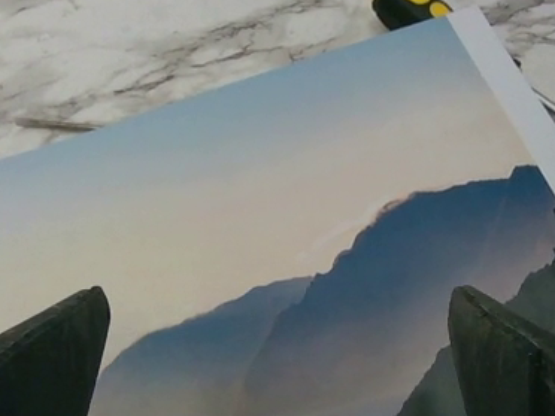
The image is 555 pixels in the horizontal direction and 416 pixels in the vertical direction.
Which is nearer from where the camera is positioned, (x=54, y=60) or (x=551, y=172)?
(x=551, y=172)

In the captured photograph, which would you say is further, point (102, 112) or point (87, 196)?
point (102, 112)

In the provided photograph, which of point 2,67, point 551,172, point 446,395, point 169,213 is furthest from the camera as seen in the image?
point 2,67

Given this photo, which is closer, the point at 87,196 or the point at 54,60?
the point at 87,196

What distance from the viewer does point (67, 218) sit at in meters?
0.252

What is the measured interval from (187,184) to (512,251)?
138 millimetres

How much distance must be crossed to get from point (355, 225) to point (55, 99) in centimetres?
16.3

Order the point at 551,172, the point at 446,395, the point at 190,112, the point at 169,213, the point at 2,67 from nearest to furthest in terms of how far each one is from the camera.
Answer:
the point at 446,395
the point at 551,172
the point at 169,213
the point at 190,112
the point at 2,67

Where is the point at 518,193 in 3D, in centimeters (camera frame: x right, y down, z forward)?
(9.6, -0.6, 22.8)

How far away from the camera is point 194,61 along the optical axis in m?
0.304

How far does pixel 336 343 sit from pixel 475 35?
6.05 inches

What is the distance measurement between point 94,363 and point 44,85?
0.200m

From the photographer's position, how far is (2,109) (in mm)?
291

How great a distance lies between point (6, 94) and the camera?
297 millimetres

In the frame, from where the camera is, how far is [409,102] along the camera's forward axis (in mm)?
263

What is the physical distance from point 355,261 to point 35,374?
14.4cm

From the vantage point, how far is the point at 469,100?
253 mm

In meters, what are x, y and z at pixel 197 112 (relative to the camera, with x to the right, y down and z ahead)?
(-0.038, -0.046, 0.284)

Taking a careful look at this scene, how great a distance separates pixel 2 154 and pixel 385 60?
18.4 cm

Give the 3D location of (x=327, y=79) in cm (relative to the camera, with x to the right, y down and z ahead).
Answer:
(2.5, -6.2, 28.6)

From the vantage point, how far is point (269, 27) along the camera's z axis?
31.7cm

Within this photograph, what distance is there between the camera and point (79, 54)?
31.2 centimetres

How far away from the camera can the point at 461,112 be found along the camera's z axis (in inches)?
9.91
